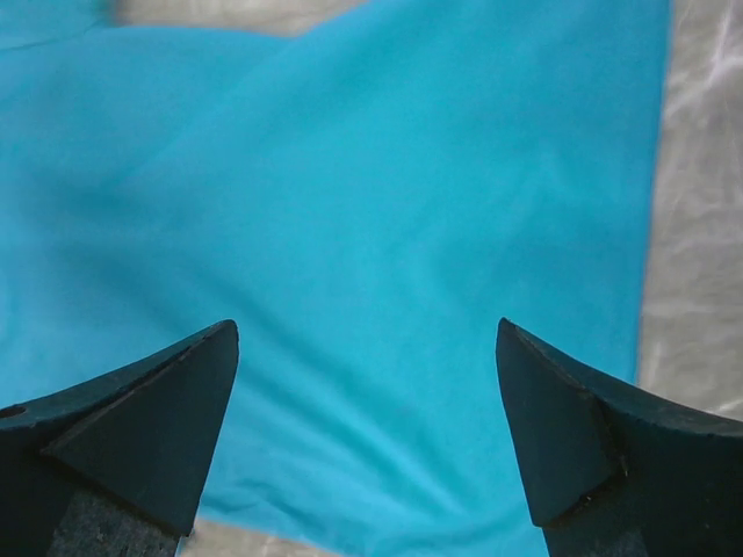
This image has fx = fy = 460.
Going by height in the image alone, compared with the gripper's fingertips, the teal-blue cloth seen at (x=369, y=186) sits higher.
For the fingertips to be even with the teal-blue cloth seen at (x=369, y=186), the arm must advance 0.157 m.
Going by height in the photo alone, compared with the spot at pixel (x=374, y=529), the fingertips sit higher.
